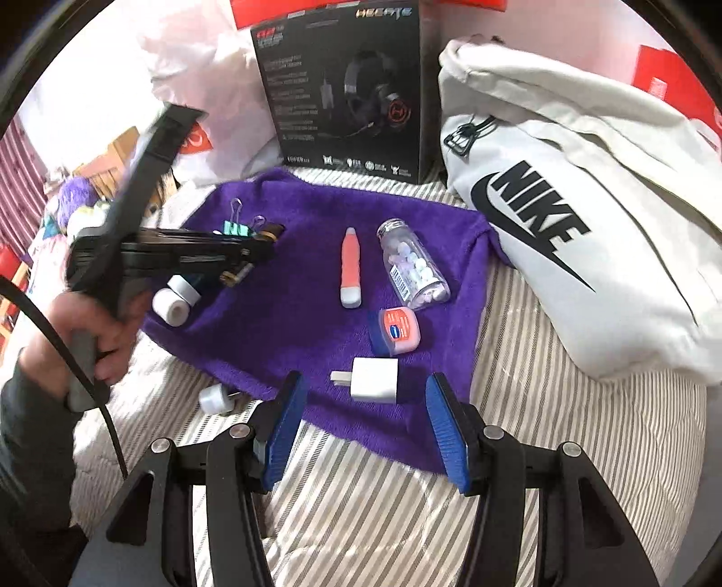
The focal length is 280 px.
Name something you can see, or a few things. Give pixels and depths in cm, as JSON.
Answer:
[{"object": "striped bedding", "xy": [406, 496], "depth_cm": 14.8}, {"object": "white roll", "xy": [173, 302], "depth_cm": 21.3}, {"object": "white Nike bag", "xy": [563, 225], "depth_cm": 15.0}, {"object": "white charger", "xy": [374, 379], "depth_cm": 16.4}]

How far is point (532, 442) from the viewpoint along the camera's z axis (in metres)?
0.156

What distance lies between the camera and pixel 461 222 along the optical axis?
0.227 meters

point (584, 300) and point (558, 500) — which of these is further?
point (584, 300)

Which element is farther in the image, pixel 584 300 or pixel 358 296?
pixel 358 296

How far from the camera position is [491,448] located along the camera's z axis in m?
0.068

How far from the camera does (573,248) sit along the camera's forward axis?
146 millimetres

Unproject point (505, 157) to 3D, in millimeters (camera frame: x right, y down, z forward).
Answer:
(114, -124, 185)

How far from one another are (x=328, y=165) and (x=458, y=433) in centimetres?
36.2

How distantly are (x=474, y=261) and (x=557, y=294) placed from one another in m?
0.072

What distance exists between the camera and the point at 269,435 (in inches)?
2.93

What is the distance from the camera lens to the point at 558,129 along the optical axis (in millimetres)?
147

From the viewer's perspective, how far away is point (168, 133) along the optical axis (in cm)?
10.5

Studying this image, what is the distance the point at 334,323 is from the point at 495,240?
0.153 metres

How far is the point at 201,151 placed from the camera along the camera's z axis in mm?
291

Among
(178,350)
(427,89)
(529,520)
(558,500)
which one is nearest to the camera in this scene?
(558,500)

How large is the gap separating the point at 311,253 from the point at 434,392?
0.636ft

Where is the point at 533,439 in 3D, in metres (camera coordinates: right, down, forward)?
(0.119, 0.095, 0.157)
